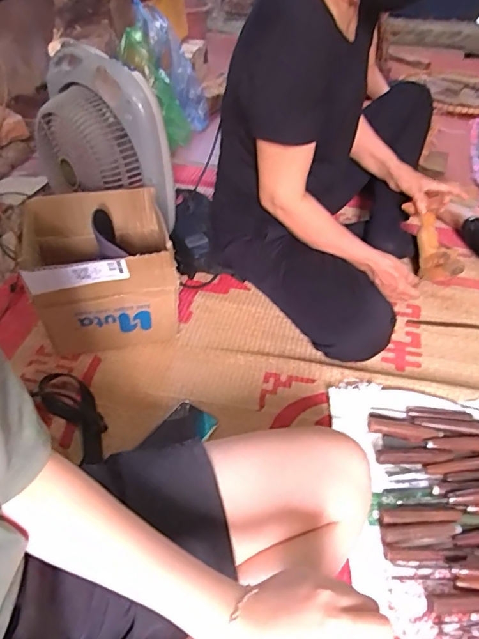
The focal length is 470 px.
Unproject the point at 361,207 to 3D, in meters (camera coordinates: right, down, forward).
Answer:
(0.326, -0.297, 1.246)

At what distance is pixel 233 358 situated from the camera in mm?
860

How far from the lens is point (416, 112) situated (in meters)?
1.229

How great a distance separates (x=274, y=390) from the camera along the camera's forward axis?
0.825 meters

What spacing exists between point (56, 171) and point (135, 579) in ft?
2.867

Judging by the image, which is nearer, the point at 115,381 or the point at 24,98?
the point at 115,381

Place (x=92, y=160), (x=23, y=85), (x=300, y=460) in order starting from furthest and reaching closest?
(x=23, y=85)
(x=92, y=160)
(x=300, y=460)

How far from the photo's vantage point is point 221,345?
89.0cm

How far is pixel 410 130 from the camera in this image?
1269 mm

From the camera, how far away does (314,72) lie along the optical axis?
0.752 metres

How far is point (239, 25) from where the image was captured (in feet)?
7.925

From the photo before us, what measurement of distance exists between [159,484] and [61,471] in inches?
4.84

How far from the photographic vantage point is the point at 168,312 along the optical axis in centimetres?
84.2

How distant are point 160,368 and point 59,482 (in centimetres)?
47.1

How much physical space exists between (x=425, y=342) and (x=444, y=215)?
1.431ft

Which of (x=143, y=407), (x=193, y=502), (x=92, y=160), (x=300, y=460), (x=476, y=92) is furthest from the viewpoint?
(x=476, y=92)

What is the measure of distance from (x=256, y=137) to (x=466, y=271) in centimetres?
61.0

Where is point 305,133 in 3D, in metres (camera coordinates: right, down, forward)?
(0.108, -0.304, 0.764)

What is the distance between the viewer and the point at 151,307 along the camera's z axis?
81.9cm

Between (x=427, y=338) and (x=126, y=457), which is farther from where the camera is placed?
(x=427, y=338)

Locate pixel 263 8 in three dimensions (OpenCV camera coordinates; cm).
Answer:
(3.7, -48.0, 72.2)

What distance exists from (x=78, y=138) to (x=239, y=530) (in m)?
0.748

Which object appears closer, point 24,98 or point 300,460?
point 300,460
